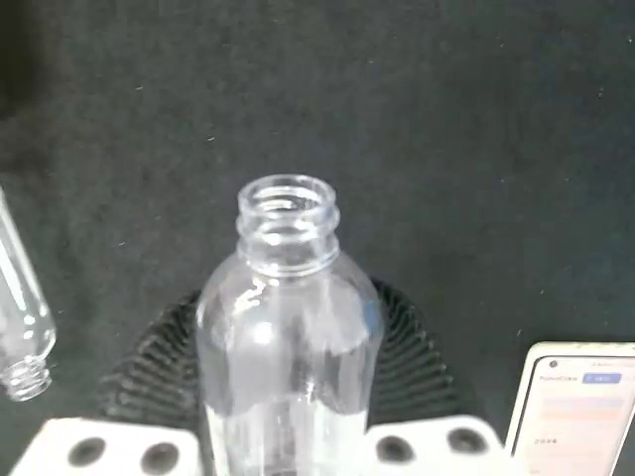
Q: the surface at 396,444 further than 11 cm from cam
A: nope
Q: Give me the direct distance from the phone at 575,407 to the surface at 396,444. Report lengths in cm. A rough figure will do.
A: 27 cm
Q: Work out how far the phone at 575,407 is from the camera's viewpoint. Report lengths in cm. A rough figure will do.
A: 29 cm
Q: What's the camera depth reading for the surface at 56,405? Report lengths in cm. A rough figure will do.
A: 27 cm
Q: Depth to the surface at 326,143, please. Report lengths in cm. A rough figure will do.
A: 23 cm
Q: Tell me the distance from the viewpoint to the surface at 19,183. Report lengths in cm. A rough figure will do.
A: 23 cm
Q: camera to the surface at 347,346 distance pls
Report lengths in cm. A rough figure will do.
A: 11 cm
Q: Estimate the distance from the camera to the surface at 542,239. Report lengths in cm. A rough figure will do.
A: 25 cm
